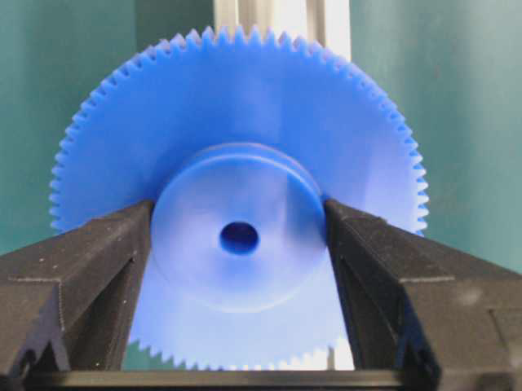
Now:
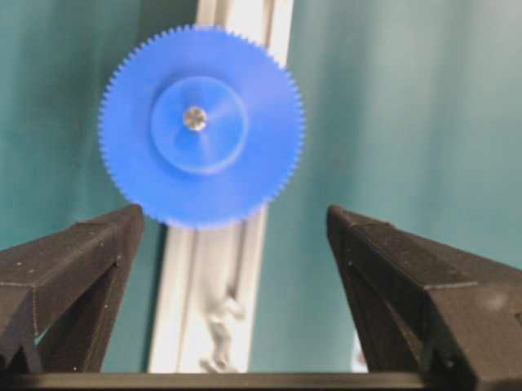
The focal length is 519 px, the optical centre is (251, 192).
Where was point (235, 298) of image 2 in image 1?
out of view
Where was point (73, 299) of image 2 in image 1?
on the gripper
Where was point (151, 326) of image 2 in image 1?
out of view
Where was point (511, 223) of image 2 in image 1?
out of view
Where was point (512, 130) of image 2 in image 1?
out of view
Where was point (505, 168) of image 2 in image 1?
out of view
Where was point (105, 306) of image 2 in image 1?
on the gripper
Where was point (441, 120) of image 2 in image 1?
out of view
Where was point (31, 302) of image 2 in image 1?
on the gripper
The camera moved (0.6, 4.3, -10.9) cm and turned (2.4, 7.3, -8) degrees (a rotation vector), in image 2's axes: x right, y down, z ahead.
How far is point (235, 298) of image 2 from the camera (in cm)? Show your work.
Match in image 1: out of view, so can't triangulate
Estimated depth: about 31.9 cm
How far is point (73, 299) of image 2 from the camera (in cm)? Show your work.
Match in image 1: it moves with the camera, so can't triangulate
Estimated depth: about 11.6 cm
